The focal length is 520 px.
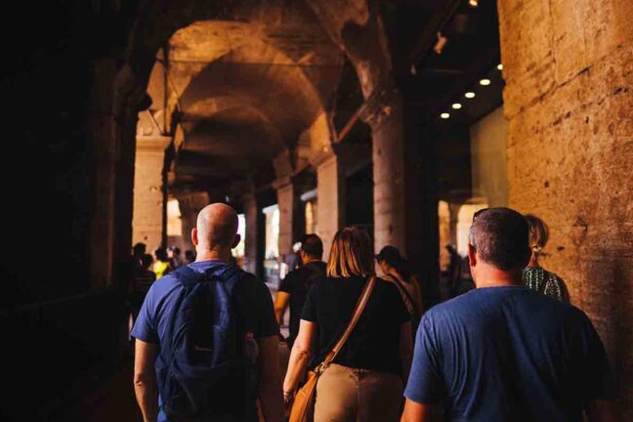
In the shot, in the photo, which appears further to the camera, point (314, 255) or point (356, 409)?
point (314, 255)

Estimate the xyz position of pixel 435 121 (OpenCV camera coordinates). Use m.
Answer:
(1.91, -1.44, 8.43)

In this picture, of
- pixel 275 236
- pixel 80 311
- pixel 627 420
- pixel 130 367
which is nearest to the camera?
pixel 627 420

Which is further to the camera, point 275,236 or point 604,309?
point 275,236

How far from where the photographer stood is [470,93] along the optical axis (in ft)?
28.4

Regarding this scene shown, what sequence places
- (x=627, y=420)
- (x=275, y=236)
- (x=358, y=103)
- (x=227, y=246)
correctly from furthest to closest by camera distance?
(x=275, y=236) → (x=358, y=103) → (x=627, y=420) → (x=227, y=246)

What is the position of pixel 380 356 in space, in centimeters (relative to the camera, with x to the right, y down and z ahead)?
(28, 63, 227)

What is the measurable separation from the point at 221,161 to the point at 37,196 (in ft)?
55.4

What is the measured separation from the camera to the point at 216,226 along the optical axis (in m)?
1.89

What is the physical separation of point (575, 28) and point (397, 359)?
1.89 meters

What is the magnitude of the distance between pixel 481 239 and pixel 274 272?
62.3 feet

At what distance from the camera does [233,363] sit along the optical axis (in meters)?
1.69

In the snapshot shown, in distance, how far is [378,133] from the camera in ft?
30.6

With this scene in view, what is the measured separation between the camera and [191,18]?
8617mm

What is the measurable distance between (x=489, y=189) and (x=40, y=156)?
7564 mm

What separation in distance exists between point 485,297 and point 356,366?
1.02 meters

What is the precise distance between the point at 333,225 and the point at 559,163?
10327mm

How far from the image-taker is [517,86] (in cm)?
335

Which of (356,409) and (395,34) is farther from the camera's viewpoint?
(395,34)

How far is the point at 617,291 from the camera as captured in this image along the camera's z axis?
92.2 inches

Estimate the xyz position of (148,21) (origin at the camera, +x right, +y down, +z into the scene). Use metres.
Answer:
(-2.39, -2.71, 7.43)

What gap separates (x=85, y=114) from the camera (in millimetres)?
5824

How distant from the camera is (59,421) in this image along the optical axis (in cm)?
404
